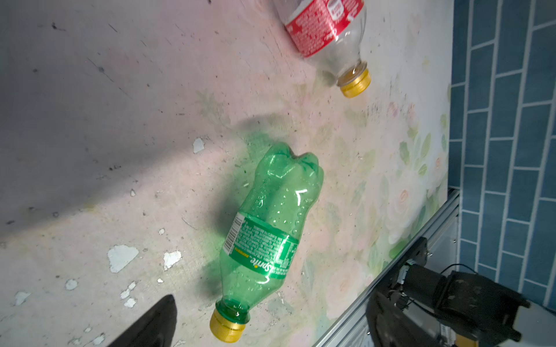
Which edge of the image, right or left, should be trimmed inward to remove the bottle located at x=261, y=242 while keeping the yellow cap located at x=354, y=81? Left
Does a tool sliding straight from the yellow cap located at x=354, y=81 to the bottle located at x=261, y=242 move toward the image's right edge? No
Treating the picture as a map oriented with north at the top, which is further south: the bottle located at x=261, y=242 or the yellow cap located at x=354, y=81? The bottle
